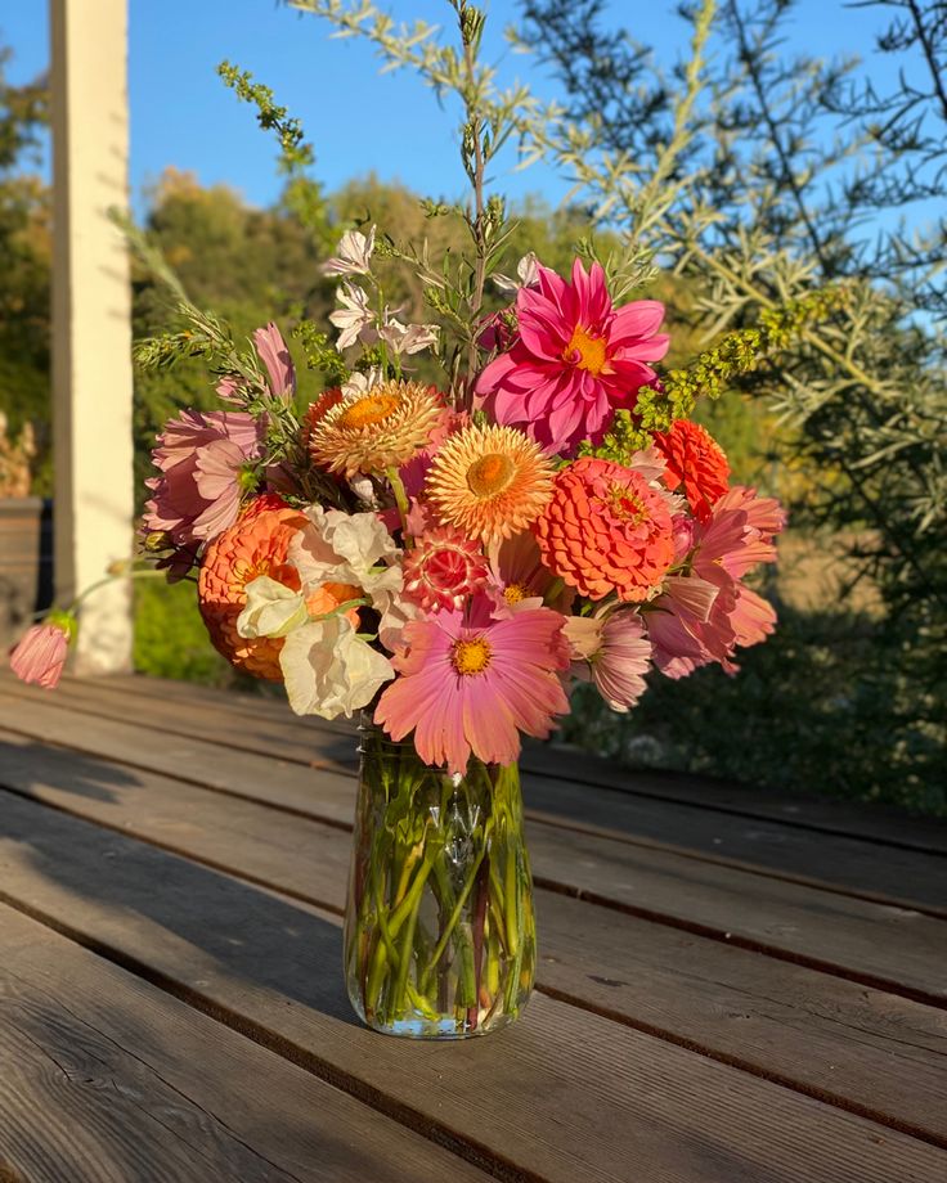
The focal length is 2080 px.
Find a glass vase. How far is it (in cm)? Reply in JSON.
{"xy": [438, 896], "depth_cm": 86.4}
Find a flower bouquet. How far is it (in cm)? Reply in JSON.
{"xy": [453, 583], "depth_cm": 80.8}
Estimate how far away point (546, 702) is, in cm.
80.5
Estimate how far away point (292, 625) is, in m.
0.804
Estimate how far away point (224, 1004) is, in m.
0.957
